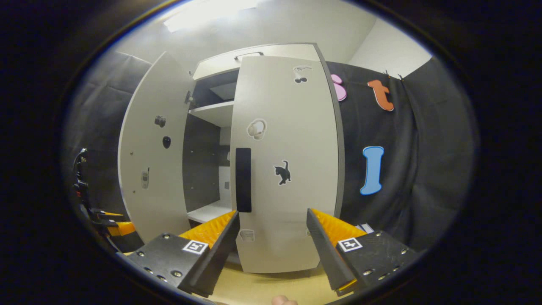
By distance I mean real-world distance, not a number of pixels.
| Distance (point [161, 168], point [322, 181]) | 45 centimetres |
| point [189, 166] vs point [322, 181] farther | point [189, 166] |
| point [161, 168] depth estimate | 31 centimetres |
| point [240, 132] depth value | 30 centimetres |
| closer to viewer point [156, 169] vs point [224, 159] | point [156, 169] |
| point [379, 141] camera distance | 60 centimetres |
